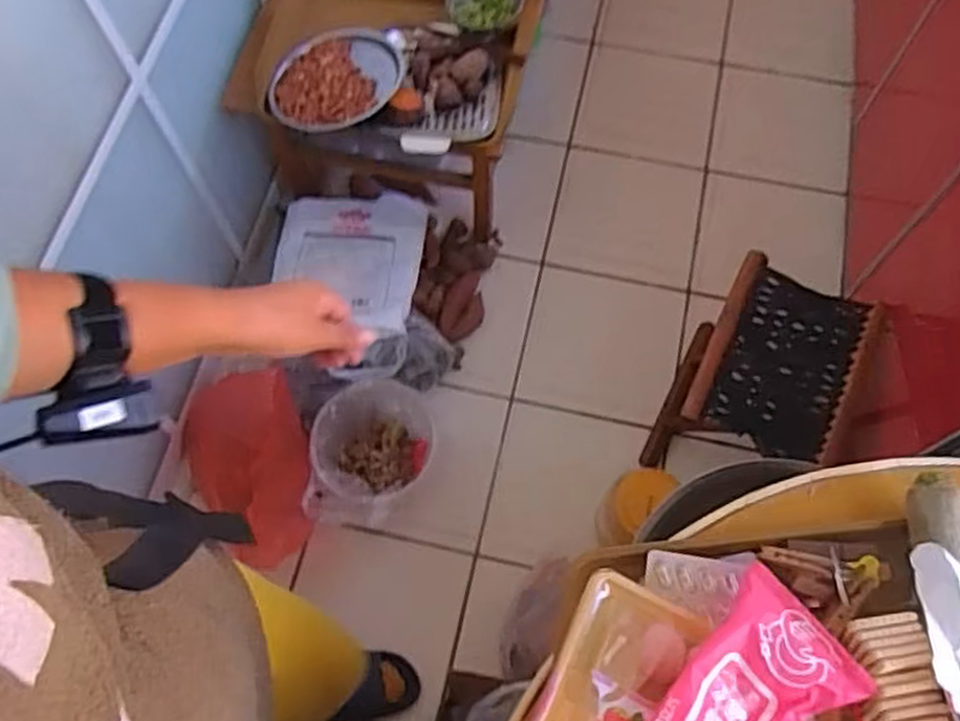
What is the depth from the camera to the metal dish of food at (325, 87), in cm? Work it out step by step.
Opposite edges: (271, 81), (402, 81)
Physical size across the view ≈ 21.6 cm
Apparent size = 402 − 271 = 131 px
Focal length ≈ 790 px
Depth = focal length × physical size / apparent size = 790 × 21.6 / 131 = 130.3 cm
